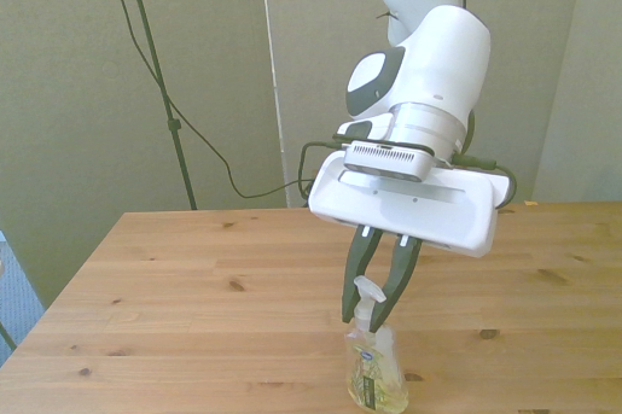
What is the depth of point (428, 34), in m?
0.49
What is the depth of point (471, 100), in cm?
48.8
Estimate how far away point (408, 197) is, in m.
0.47
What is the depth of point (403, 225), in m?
0.47
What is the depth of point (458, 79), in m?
0.47
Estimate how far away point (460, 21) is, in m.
0.48
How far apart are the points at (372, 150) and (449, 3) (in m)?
0.29
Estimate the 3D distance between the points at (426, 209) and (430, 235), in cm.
2.7
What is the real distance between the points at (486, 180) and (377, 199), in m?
0.11
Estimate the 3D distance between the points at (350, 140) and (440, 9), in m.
0.17
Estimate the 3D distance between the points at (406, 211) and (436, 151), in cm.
6.5
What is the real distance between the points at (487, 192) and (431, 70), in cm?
13.8
